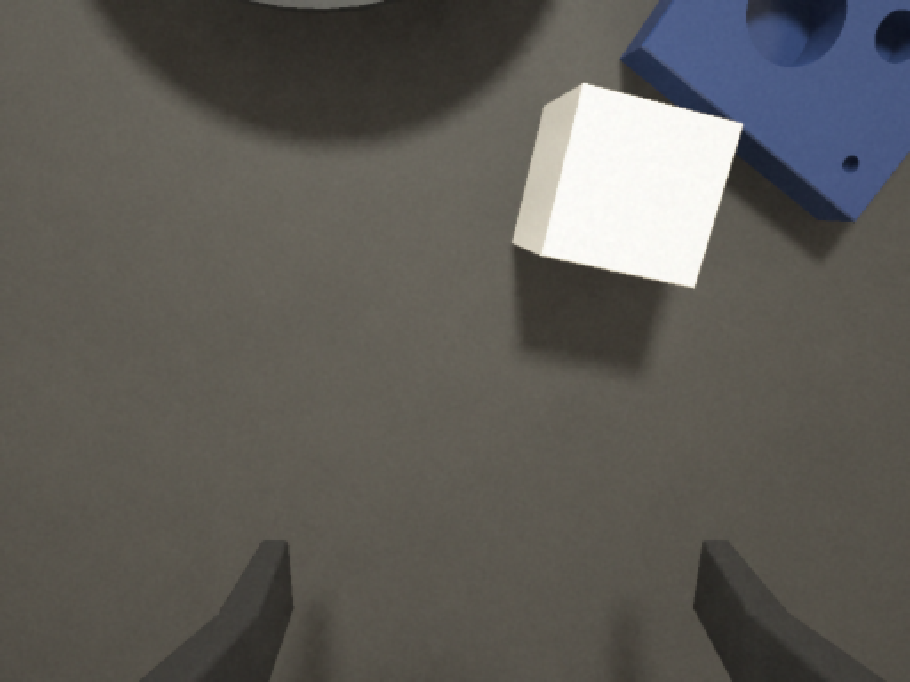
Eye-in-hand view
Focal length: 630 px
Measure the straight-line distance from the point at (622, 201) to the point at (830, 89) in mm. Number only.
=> 70
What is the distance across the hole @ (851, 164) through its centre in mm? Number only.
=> 5
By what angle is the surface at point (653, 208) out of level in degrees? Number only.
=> 0
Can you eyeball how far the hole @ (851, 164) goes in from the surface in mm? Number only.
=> 3
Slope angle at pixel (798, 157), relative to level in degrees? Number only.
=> 1
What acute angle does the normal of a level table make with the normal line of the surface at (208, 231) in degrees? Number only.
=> 0
